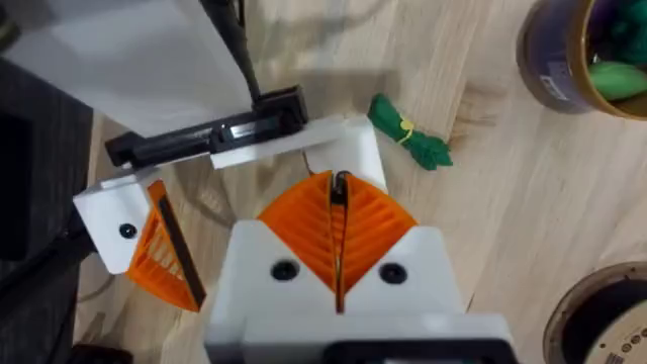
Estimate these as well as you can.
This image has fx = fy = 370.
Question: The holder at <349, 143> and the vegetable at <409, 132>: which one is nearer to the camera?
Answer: The holder.

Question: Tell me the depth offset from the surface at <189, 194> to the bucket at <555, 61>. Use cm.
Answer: -6.9 cm.

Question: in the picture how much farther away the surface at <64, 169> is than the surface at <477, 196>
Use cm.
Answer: The gap is 79.4 cm.

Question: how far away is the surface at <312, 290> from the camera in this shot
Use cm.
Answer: About 12.8 cm.

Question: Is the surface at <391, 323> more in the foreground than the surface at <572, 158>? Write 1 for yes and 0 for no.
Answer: 1

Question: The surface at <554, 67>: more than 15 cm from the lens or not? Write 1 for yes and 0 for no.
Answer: 1

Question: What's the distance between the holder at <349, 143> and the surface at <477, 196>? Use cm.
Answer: It's about 27.2 cm.

